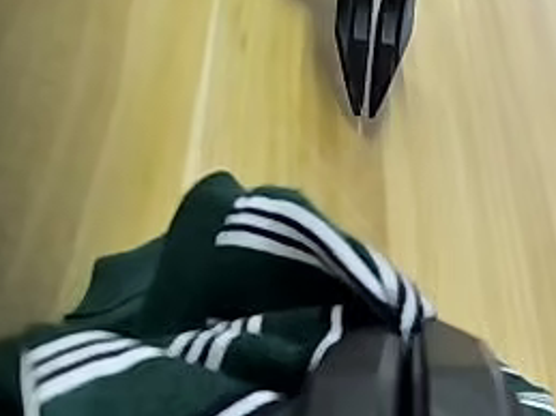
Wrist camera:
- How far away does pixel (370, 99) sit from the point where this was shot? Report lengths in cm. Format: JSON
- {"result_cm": 31.9}
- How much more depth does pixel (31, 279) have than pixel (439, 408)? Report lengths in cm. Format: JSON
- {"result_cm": 12.3}
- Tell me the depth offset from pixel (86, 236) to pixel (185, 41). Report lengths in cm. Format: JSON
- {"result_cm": 7.2}
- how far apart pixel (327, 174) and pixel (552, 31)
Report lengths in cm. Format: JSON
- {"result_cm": 31.8}
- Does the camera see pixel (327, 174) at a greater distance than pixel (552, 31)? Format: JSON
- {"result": false}
